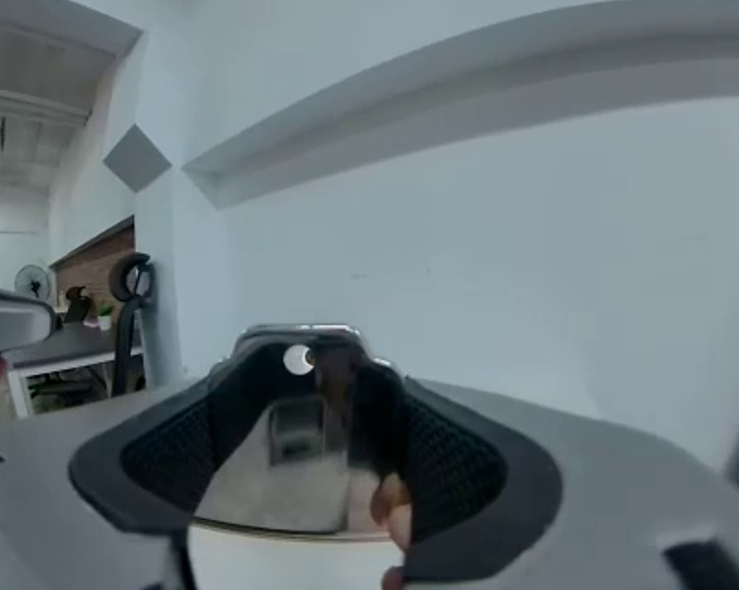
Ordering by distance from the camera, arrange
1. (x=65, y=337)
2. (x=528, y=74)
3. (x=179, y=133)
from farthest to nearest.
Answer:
(x=65, y=337)
(x=179, y=133)
(x=528, y=74)

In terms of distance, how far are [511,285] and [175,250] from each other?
0.965 meters

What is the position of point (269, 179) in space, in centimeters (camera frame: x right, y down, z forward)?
(-31.5, -37.0, 79.4)

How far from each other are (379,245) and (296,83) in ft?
1.480

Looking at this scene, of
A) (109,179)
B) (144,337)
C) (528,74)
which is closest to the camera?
(528,74)

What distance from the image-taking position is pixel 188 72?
2.247 feet

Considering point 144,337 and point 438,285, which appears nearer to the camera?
point 438,285

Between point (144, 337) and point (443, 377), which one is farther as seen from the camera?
point (144, 337)

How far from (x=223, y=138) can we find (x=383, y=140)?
0.469 m

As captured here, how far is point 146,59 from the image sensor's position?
0.563 m

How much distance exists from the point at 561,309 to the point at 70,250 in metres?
3.596

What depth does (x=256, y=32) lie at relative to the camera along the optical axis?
1.778 feet

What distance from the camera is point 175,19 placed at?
2.047 feet

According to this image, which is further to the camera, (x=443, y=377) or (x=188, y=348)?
(x=188, y=348)

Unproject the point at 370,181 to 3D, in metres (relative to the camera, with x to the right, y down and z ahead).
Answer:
(0.009, -0.287, 0.669)

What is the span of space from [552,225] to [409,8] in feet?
1.744

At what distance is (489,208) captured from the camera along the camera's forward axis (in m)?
0.576

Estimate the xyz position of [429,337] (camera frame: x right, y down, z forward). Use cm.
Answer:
(14.1, 10.0, 67.2)

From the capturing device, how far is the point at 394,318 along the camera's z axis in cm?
69.9

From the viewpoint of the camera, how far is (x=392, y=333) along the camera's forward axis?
0.706 metres

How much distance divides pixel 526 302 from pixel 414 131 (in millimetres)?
461

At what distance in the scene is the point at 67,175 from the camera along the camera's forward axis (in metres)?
1.885

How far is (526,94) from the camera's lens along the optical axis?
1.623 feet
